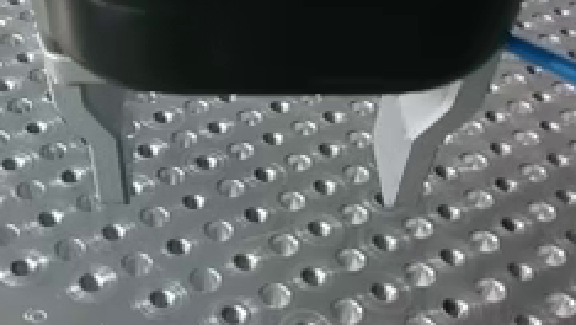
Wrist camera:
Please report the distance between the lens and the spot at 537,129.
11.6 in.

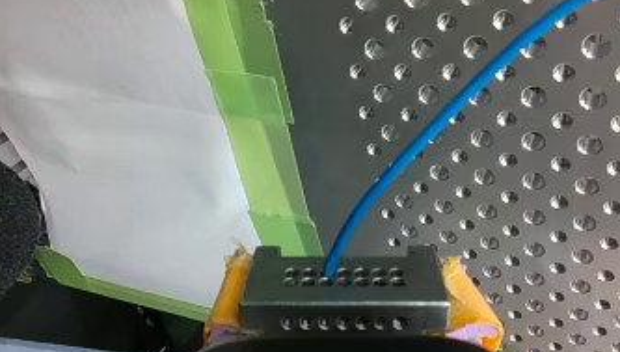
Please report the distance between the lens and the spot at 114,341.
33.3 in.

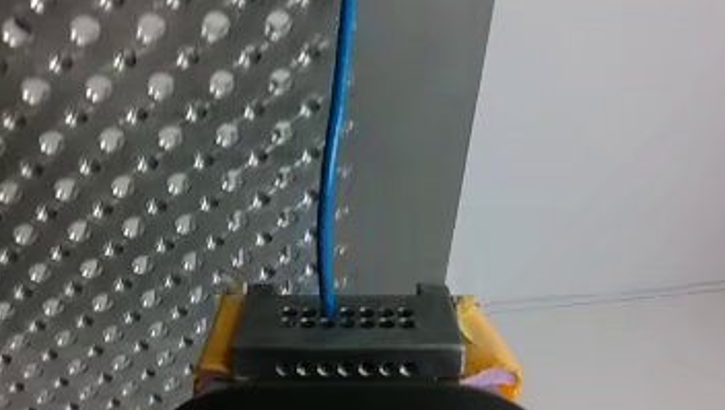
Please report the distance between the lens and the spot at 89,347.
10.8 in.

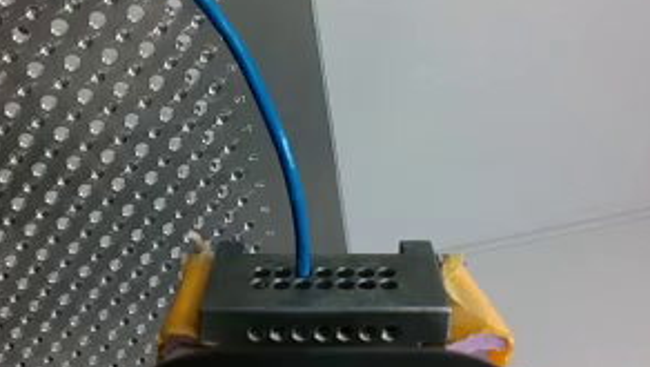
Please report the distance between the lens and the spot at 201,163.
16.0 in.

